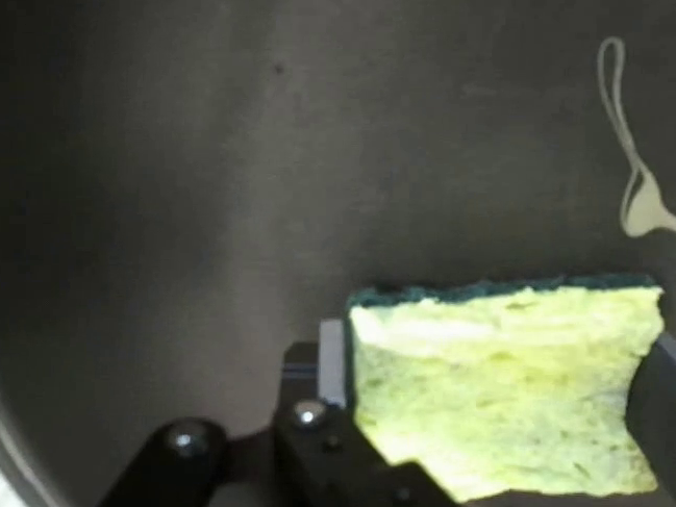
(1) How much distance separates the camera from the spot at (589, 1)? Tell me briefly.
Solution: The depth is 13.2 centimeters.
(2) Need to know how much deeper the spot at (217, 285) is than the spot at (393, 37). Tell me briefly.
Solution: I'd say 3.9 centimeters.
(3) how far away is the spot at (269, 128) from the camera in this shot
Tell me briefly.
Solution: That's 15.5 centimeters.
(4) What's the straight distance from the spot at (269, 128) over to the spot at (217, 285)? Tell me briefly.
Solution: Somewhere around 4.3 centimeters.
(5) Using depth, how far is the spot at (401, 44) from the spot at (258, 119)? Tell me briefly.
Solution: It's about 3.3 centimeters.
(6) Is the camera more than 9 centimeters away from the spot at (401, 44)?
Solution: Yes
(7) Kindly provide the distance between the spot at (22, 184) and the spot at (393, 37). Tell me briefly.
Solution: They're about 7.5 centimeters apart.
(8) So how far away from us is the spot at (22, 184) in this picture? Tell me briefly.
Solution: 14.6 centimeters or so.
